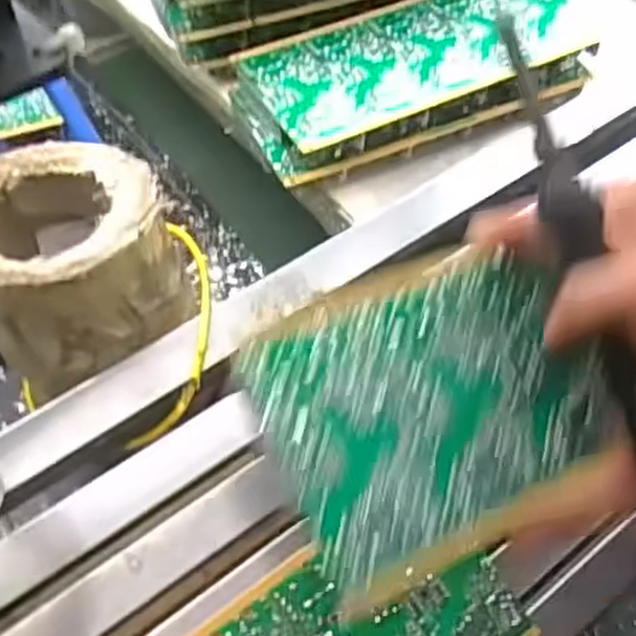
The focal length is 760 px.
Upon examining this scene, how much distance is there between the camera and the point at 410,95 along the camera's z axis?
44.5cm

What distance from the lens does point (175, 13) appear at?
491 mm

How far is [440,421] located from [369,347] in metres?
0.036

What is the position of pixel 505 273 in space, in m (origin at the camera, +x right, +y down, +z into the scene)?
(0.071, -0.016, 0.279)

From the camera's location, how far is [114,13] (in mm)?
602

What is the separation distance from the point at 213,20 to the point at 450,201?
0.666ft

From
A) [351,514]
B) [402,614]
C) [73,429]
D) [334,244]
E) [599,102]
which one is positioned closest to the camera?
[351,514]

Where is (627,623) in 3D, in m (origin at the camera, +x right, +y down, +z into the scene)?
(0.167, 0.165, 0.379)

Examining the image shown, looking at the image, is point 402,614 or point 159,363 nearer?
point 402,614

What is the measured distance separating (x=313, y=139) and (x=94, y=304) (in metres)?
0.155

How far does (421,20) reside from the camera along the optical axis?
48.9cm

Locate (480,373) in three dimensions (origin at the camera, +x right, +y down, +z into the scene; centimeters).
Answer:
(5.9, 2.0, 26.5)

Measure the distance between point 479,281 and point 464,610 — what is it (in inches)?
5.89

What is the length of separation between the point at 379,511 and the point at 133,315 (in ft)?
0.590

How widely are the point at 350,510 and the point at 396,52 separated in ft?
1.054

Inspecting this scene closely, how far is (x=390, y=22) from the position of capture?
488mm

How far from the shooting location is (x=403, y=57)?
467mm

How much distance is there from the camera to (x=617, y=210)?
259mm

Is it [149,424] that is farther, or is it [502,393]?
[149,424]

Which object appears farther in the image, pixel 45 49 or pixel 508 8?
pixel 508 8

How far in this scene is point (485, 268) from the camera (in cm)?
27.7

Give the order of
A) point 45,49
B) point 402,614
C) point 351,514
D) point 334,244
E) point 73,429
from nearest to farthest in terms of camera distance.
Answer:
point 45,49
point 351,514
point 402,614
point 73,429
point 334,244

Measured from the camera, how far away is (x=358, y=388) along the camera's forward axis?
9.94 inches
